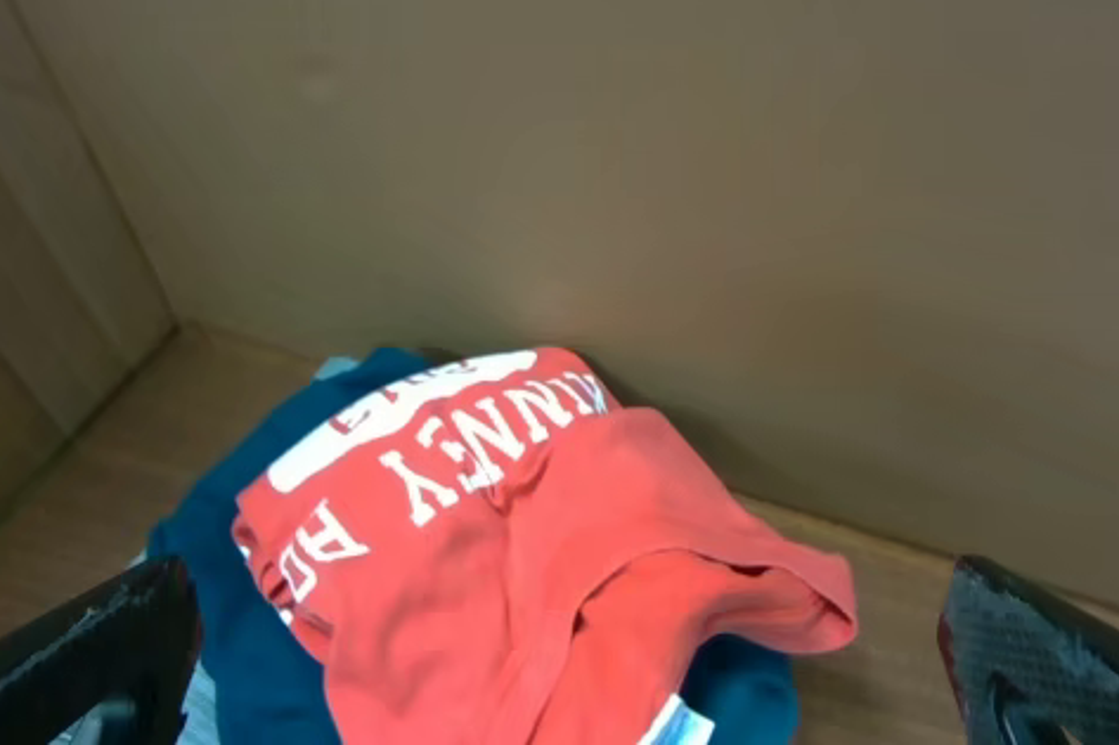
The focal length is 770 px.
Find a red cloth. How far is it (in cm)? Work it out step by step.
Location: (505, 545)
Opposite edges: (315, 654), (708, 473)
Span in pixels = √((708 - 315)² + (654 - 473)²) = 433 px
Physical span ≈ 18.1 cm
Distance = focal length · physical span / span in pixels = 770 · 18.1 / 433 = 32.2 cm
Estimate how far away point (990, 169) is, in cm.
27.6
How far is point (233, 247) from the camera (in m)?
0.480
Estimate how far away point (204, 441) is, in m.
0.515
